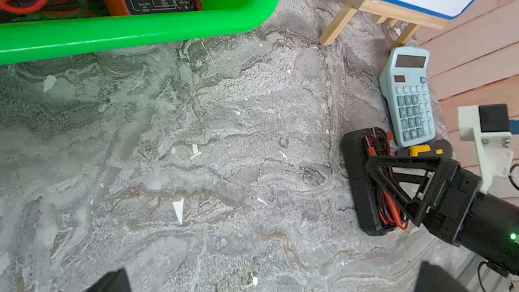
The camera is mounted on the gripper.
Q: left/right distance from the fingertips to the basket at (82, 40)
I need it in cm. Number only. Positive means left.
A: 9.3
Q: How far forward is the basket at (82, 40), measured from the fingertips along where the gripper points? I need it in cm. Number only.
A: 8.5
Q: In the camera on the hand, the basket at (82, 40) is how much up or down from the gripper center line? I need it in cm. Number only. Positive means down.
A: -4.8
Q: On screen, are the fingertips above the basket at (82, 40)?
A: no
